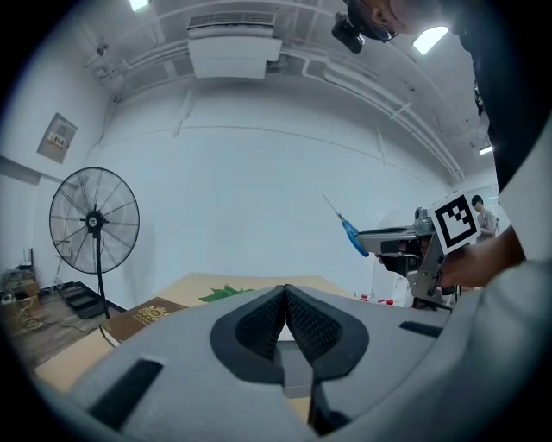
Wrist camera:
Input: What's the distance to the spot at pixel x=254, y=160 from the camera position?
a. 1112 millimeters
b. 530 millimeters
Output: a.
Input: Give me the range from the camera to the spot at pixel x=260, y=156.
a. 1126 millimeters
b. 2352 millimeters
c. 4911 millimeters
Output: a.
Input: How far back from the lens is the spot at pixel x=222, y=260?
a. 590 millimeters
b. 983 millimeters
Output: b.
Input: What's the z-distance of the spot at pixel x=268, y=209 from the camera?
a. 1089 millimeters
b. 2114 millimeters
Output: a.
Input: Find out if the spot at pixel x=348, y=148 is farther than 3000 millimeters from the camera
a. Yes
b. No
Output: b.
